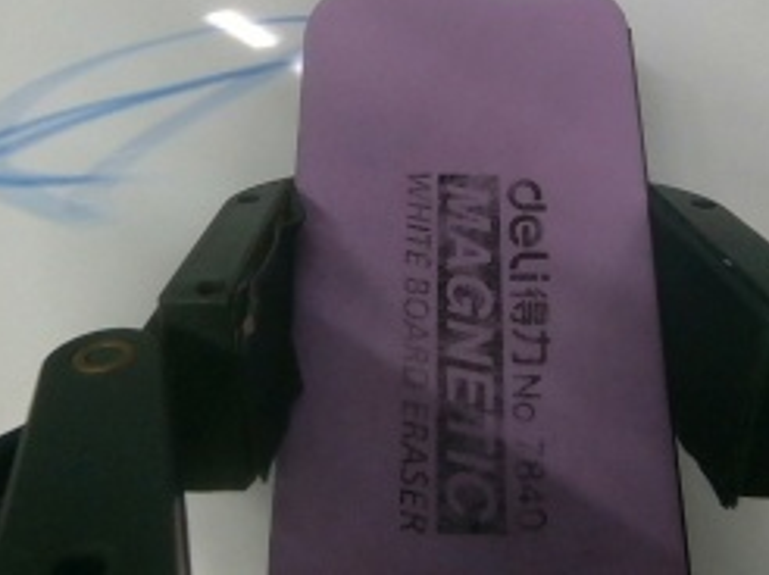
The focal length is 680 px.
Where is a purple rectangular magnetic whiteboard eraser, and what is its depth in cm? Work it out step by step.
Location: (476, 460)
Opposite edges: (298, 279), (651, 279)
Apparent size = 651 − 298 = 353 px
Physical size ≈ 4.3 cm
Depth = focal length × physical size / apparent size = 680 × 4.3 / 353 = 8.3 cm
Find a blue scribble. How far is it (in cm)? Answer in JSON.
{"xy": [17, 129], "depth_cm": 13.4}
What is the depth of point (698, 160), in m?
0.126
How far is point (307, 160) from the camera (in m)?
0.088
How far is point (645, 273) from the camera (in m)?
0.082
